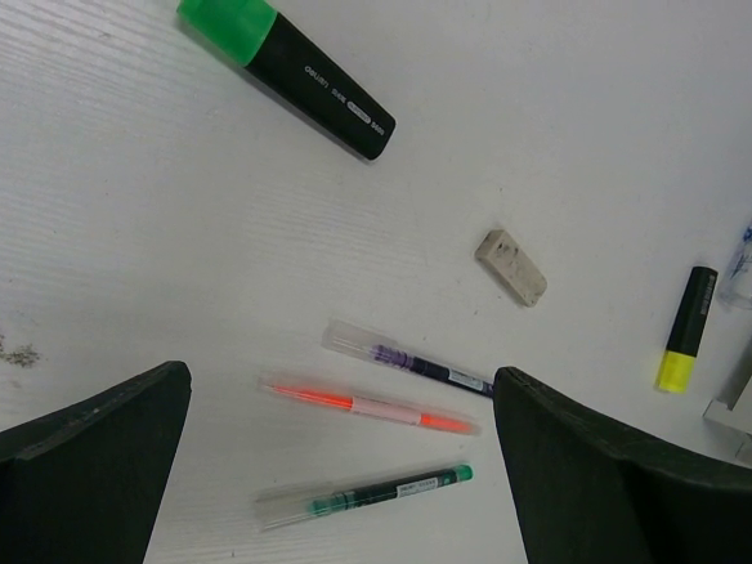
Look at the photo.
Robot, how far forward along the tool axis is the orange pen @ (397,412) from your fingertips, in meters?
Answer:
Around 0.058 meters forward.
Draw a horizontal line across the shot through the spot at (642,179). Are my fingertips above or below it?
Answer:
In the shot, the fingertips are below the spot at (642,179).
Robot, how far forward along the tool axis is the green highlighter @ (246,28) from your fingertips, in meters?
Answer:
Around 0.133 meters forward.
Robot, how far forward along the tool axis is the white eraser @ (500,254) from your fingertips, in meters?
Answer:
Around 0.133 meters forward.
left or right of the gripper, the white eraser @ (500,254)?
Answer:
From what I can see, right.
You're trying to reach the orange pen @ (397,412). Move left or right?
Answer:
From what I can see, right.
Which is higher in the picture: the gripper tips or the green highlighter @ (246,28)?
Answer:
In the picture, the green highlighter @ (246,28) appears higher than the gripper tips.
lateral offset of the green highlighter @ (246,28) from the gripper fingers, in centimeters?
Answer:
For the green highlighter @ (246,28): 3.9 centimeters to the left.
